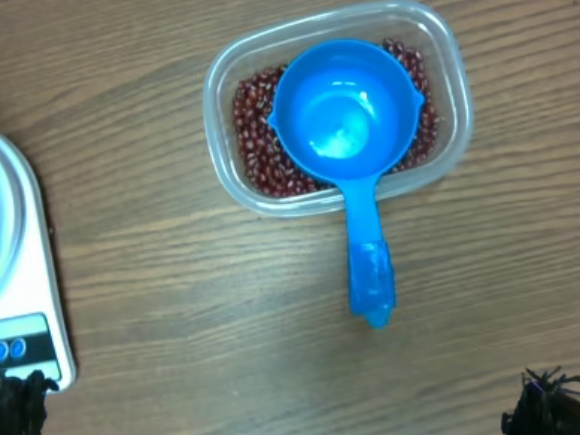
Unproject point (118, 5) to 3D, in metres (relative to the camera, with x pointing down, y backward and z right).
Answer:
(-0.168, -0.383, -0.135)

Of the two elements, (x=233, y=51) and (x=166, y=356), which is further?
(x=166, y=356)

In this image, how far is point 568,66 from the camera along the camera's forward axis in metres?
0.36

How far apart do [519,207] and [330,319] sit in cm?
16.2

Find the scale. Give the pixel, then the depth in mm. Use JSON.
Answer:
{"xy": [5, 221], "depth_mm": 342}

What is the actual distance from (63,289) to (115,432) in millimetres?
119

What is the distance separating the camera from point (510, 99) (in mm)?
361

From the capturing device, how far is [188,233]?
371 mm

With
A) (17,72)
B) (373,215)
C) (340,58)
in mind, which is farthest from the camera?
(17,72)

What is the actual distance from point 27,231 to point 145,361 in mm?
131

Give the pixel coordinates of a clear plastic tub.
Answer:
[443, 40]

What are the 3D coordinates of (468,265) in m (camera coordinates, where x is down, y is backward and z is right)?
(0.036, -0.357, 0.132)

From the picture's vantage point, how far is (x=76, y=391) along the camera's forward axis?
370 mm

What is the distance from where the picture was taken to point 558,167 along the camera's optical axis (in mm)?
357

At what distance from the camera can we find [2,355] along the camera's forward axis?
35.6 cm

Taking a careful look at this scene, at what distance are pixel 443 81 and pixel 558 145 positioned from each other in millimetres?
118

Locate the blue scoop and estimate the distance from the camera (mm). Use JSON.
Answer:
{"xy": [348, 108], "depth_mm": 333}

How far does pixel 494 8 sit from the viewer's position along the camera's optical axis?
1.198 ft

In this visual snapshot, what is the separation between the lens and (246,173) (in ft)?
1.06

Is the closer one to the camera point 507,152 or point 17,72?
point 507,152
